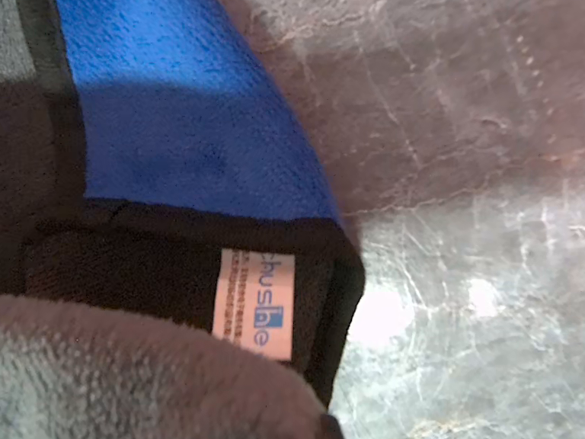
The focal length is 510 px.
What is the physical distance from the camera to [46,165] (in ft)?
0.517

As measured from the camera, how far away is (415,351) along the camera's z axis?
0.171m

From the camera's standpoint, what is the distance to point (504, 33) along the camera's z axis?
14.3cm

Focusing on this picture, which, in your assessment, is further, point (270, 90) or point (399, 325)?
point (399, 325)

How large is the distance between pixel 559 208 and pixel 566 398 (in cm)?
5.9

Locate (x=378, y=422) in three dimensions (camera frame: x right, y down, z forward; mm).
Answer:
(29, 61, 178)

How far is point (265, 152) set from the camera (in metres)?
0.152

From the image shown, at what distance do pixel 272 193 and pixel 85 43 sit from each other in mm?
69

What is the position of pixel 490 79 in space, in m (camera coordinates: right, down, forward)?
(0.058, -0.039, 0.147)

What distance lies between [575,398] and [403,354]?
0.057m

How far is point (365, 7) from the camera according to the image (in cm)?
14.3

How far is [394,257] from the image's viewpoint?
163mm

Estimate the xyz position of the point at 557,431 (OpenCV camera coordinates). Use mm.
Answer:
(86, 63, 175)

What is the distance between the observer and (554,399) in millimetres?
172

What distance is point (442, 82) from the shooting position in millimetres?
148

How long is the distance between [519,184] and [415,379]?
0.221ft

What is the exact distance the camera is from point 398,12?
143 millimetres

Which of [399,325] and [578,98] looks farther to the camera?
[399,325]

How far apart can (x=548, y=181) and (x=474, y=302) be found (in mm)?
42

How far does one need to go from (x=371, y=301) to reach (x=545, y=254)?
55 mm

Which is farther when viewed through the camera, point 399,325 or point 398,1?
point 399,325
